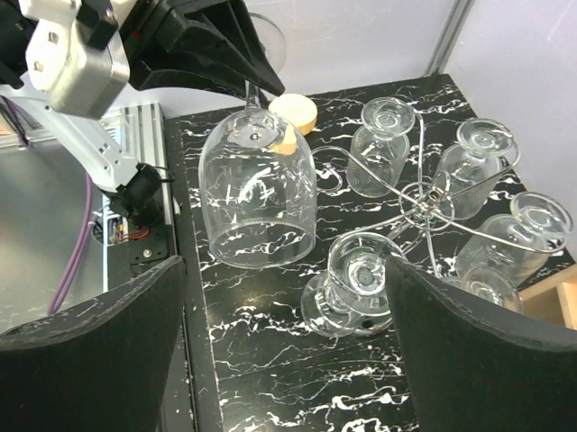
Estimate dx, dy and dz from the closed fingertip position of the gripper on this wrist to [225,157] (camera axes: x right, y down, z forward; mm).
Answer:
(-37, -57, 60)

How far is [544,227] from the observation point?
32.3cm

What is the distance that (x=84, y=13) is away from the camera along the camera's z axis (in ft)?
0.522

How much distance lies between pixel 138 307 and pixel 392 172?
0.372m

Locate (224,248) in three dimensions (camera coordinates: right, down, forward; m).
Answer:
(-0.042, 0.018, 0.217)

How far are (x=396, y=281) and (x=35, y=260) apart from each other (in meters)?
0.729

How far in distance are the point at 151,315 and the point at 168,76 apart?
18.6cm

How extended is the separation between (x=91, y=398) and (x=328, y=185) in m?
0.691

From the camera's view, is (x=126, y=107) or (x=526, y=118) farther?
(x=126, y=107)

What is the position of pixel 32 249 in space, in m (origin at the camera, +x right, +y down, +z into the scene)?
(-0.489, 0.056, 0.658)

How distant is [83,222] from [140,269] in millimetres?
159

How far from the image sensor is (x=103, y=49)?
0.166 m

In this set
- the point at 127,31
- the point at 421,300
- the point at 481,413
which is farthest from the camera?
the point at 127,31

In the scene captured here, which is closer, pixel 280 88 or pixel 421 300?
pixel 421 300

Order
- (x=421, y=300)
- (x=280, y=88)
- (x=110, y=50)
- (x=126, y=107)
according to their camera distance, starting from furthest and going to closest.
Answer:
(x=126, y=107)
(x=280, y=88)
(x=110, y=50)
(x=421, y=300)

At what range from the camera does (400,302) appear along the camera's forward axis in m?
0.127

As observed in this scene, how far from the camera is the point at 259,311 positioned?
24.27 inches

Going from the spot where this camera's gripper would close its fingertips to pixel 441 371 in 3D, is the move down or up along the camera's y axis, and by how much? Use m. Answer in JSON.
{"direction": "down", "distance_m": 0.021}

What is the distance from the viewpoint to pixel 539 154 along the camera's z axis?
2.324ft

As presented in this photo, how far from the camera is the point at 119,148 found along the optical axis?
0.540 m

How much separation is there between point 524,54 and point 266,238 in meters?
0.758

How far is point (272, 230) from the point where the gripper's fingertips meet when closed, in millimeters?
64

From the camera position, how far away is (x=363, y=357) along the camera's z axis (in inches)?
23.03

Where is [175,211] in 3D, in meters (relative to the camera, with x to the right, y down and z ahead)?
(-0.236, -0.018, 0.714)

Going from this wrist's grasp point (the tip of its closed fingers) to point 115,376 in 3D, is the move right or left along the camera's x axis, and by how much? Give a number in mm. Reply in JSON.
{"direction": "left", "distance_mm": 42}

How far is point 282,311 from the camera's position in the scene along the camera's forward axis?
0.618 m

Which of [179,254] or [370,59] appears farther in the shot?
[370,59]
